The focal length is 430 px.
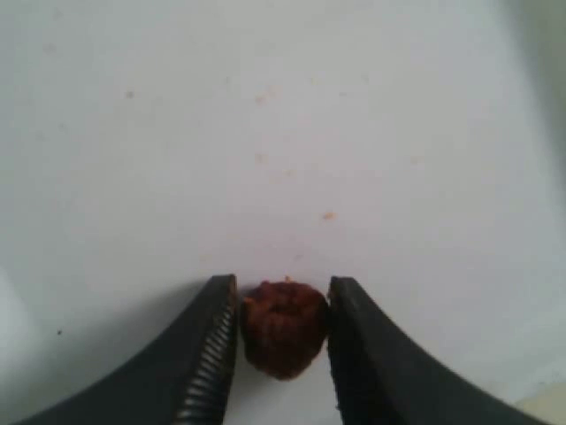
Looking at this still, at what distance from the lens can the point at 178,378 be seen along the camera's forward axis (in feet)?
0.230

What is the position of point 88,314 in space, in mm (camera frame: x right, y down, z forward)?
(-52, 33, 119)

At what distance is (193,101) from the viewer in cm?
11.4

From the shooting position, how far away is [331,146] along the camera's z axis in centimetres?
12.1

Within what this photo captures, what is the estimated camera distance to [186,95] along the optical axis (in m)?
0.114

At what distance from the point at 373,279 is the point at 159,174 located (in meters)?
0.068

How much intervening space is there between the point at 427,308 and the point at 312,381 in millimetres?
41

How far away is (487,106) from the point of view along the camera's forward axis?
0.125m

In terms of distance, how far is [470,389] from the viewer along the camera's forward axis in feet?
0.226

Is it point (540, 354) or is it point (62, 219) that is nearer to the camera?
point (62, 219)

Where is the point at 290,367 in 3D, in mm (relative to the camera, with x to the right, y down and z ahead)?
(2, 43, 107)

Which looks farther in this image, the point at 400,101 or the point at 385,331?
the point at 400,101

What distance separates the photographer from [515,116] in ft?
0.415

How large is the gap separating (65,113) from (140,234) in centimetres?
3.6

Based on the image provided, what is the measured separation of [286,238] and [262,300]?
19mm

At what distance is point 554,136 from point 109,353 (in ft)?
0.464

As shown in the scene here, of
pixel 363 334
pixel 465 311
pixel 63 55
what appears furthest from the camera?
pixel 465 311

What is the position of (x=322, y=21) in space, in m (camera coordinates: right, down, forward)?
(0.011, -0.045, 0.115)

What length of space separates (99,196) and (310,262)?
0.060 m

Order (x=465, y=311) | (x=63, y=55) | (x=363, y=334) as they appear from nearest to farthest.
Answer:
1. (x=363, y=334)
2. (x=63, y=55)
3. (x=465, y=311)

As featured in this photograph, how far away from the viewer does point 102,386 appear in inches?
2.67

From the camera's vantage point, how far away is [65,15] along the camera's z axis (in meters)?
0.107

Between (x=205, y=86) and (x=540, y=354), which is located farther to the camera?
(x=540, y=354)
